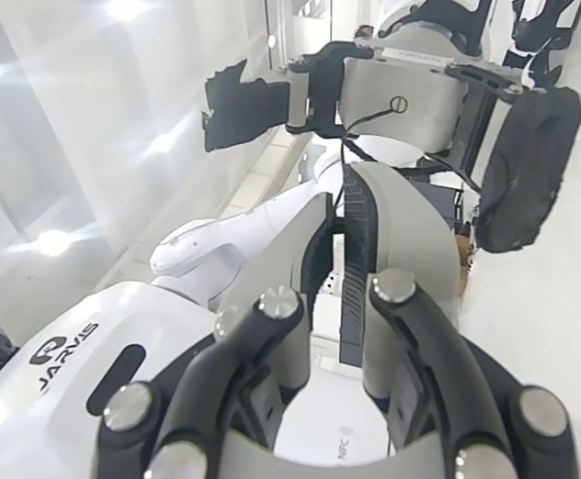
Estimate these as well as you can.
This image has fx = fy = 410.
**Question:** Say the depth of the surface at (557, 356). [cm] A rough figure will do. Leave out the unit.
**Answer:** 205

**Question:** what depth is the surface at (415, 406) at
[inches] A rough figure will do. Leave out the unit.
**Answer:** 3

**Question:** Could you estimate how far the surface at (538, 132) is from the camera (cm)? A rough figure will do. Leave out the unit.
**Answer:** 12

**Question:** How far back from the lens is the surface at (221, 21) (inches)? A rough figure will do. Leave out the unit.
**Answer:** 245

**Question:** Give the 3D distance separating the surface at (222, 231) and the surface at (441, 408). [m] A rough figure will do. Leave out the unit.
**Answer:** 0.55

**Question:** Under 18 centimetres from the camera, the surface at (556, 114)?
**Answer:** yes

